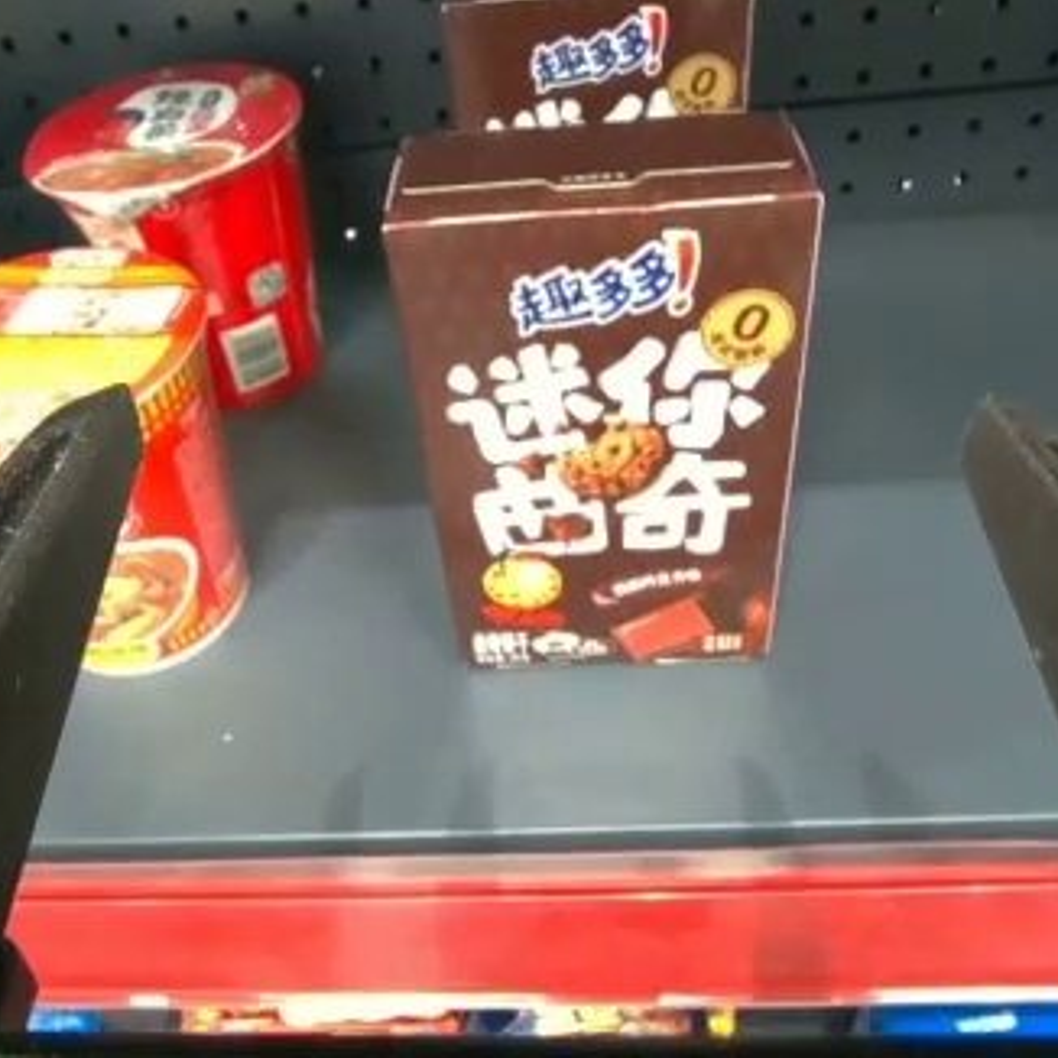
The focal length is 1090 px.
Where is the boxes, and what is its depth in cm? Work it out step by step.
Pixel: (605, 394)
Endpoints: (417, 399), (803, 383)
Size in pixels = sqrt((803 - 417)**2 + (399 - 383)**2) = 386 px
Physical size ~ 8.8 cm
Depth = focal length * physical size / size in pixels = 1090 * 8.8 / 386 = 24.8 cm
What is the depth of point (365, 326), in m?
0.46
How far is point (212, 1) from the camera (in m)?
0.41
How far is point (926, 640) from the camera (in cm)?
31.5
